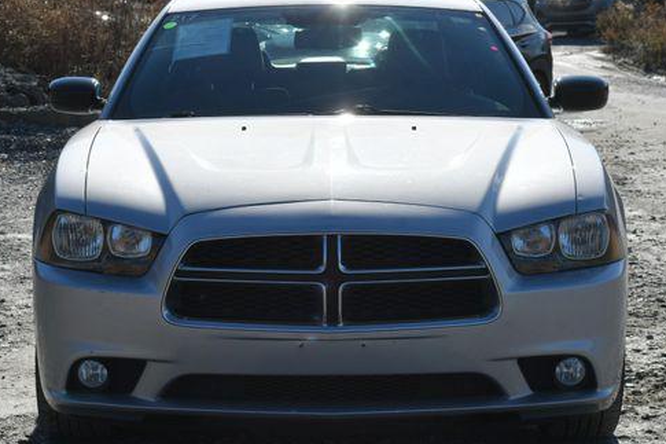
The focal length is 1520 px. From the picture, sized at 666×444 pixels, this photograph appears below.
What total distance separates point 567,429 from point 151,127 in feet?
6.19

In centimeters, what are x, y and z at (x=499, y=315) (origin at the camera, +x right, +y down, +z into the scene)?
(49, 28, 449)

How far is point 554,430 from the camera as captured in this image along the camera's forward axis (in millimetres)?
5009

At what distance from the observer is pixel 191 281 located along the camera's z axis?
453cm

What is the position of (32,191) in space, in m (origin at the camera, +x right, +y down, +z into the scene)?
(-2.22, -0.22, 11.16)

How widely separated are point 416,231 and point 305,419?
65 centimetres

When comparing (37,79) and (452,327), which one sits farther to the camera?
(37,79)

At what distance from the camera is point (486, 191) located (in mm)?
4730

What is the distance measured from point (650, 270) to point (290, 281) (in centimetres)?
405

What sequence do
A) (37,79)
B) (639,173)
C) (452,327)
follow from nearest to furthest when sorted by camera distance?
(452,327) < (639,173) < (37,79)

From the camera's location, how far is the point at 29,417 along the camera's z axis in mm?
5458

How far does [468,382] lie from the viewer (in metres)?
4.58

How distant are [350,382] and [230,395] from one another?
1.22 ft

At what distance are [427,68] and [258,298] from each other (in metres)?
1.96

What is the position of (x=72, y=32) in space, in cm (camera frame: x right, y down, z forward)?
(-284, -206, 1645)

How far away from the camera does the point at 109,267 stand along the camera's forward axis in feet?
15.2

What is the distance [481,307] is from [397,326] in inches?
10.6

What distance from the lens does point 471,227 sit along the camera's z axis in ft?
15.0

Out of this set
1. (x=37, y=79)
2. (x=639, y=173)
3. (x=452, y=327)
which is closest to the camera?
(x=452, y=327)

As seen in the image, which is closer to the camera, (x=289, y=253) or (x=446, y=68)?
(x=289, y=253)

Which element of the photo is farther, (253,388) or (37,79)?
(37,79)

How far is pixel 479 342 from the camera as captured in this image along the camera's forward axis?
4487 mm

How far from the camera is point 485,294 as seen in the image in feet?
14.9
